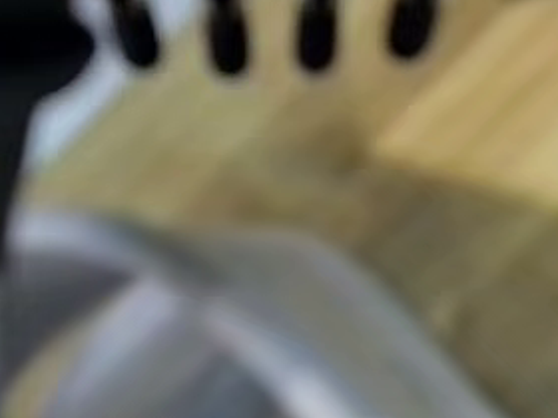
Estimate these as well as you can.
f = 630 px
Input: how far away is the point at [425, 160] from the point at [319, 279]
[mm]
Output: ~74 mm
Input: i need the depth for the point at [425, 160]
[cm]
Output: ~19.3 cm
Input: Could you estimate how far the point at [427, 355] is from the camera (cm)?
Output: ~13.8 cm
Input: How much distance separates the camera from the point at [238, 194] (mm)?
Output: ~212 mm
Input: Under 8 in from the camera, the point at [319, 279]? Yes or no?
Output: Yes
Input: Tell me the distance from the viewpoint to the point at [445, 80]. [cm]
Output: ~20.5 cm
